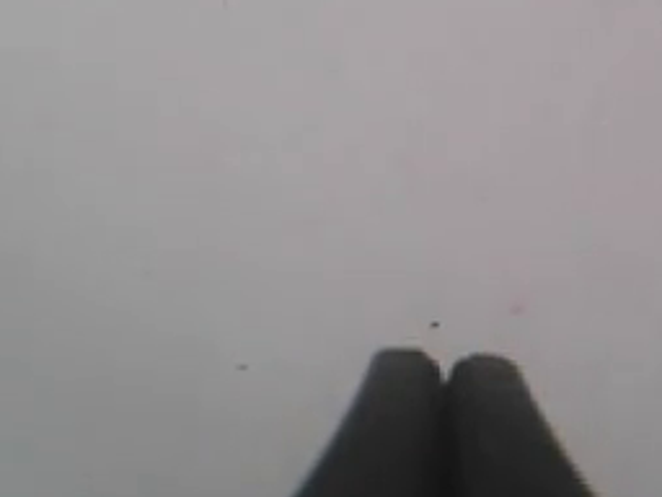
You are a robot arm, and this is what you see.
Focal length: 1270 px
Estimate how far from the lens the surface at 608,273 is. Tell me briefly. 10.9 inches.
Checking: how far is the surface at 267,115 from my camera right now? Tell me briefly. 10.8 inches from the camera.
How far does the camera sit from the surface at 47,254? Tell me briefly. 10.4 inches.
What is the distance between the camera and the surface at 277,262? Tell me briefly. Looks like 10.6 inches.
